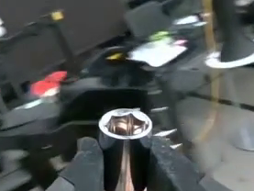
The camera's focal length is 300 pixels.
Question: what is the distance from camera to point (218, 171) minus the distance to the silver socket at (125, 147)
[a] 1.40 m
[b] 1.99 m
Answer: b

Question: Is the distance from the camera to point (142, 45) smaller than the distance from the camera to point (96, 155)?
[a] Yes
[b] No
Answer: b

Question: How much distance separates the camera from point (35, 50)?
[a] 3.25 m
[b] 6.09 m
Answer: a

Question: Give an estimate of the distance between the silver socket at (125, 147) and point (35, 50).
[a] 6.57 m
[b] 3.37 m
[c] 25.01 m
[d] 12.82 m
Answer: b

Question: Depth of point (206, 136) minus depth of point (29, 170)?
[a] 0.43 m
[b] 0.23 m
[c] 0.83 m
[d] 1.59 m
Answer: d

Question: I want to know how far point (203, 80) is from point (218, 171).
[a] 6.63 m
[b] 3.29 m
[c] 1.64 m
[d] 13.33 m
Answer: c

